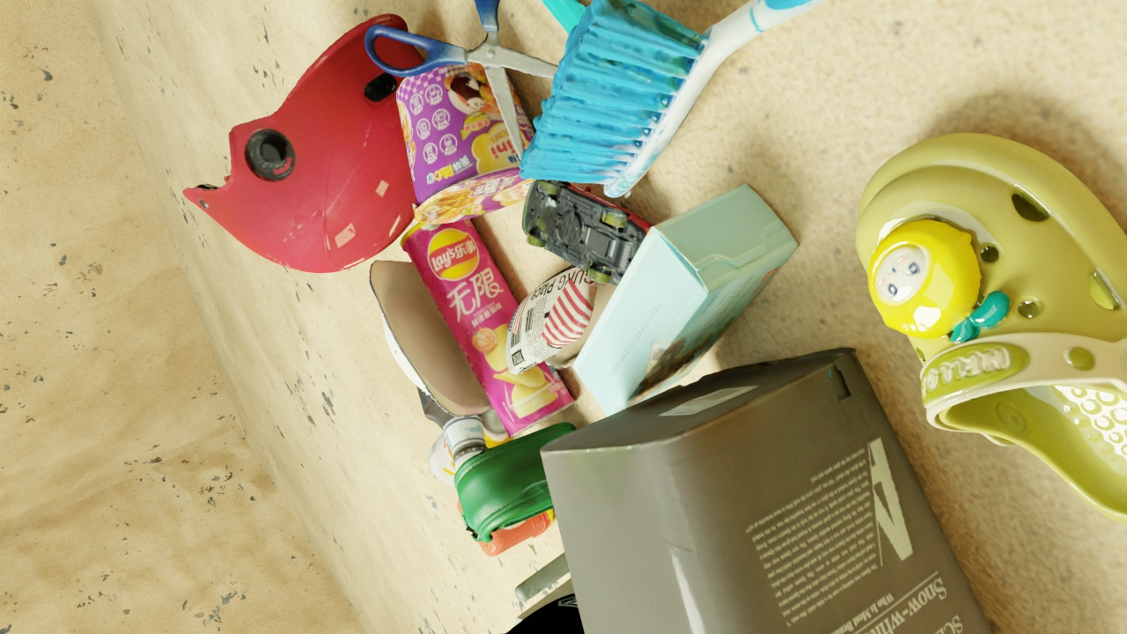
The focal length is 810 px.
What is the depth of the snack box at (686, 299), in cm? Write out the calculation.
Edge pixels: (760, 197), (589, 393)
Actual span across the view ≈ 16.3 cm
Span in the image = √((760 − 589)² + (393 − 197)²) = 260 px
Distance = focal length × actual span / span in the image = 810 × 16.3 / 260 = 50.8 cm
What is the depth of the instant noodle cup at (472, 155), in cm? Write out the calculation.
Edge pixels: (434, 69), (478, 216)
Actual span across the view ≈ 11.5 cm
Span in the image = √((478 − 434)² + (216 − 69)²) = 153 px
Distance = focal length × actual span / span in the image = 810 × 11.5 / 153 = 60.9 cm
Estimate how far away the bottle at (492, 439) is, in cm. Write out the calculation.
Edge pixels: (430, 472), (498, 417)
Actual span across the view ≈ 9.9 cm
Span in the image = √((498 − 430)² + (472 − 417)²) = 87 px
Distance = focal length × actual span / span in the image = 810 × 9.9 / 87 = 92.2 cm
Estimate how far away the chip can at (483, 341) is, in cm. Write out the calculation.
Edge pixels: (420, 227), (534, 424)
Actual span across the view ≈ 21.0 cm
Span in the image = √((534 − 420)² + (424 − 227)²) = 228 px
Distance = focal length × actual span / span in the image = 810 × 21.0 / 228 = 74.6 cm
